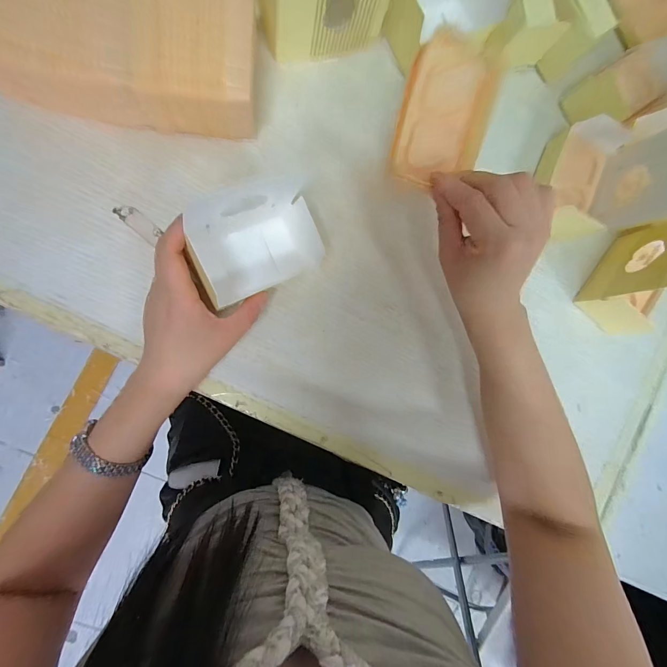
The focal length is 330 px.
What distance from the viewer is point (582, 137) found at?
33.7 cm

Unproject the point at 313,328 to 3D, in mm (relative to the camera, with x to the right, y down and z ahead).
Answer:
(-20, -5, 335)

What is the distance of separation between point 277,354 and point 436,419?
0.598 ft

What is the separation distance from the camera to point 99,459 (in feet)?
0.854

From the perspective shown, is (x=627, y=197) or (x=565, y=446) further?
(x=627, y=197)

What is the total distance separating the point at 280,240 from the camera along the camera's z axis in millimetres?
320

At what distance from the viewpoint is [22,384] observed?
3.139 ft

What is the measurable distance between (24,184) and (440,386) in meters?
0.434

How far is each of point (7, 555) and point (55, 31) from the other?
38.0cm

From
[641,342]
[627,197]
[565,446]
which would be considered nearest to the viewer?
[565,446]

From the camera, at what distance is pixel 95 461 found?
0.259m

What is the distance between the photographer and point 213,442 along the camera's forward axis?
0.476 meters

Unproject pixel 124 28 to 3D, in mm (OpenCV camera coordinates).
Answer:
(-154, -224, 242)

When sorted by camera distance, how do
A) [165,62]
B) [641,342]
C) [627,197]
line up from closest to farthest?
[165,62] < [627,197] < [641,342]

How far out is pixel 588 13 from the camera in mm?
311

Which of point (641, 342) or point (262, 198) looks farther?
point (641, 342)

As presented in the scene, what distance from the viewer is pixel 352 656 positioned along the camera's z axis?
0.176 meters

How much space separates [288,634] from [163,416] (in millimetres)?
179

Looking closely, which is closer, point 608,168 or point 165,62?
point 165,62

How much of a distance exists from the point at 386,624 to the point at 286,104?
433 millimetres

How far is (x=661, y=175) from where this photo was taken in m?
0.305

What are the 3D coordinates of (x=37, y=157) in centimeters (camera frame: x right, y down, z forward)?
(-26.0, -15.4, 28.9)

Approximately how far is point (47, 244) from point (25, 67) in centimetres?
13.0
